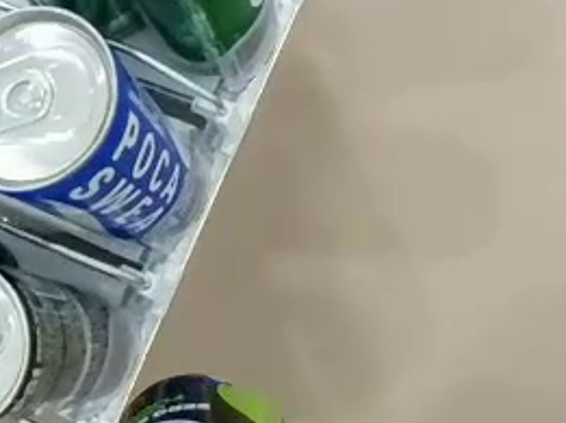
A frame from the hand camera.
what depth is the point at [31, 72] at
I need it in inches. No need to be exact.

Approximately 8 in.

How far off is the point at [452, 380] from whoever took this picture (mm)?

It's roughly 321 mm from the lens.

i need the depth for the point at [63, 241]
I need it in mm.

Approximately 336 mm.

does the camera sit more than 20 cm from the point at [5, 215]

yes

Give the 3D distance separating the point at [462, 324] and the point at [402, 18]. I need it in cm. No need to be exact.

About 14 cm apart.

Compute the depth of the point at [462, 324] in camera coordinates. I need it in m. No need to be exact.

Approximately 0.32 m.

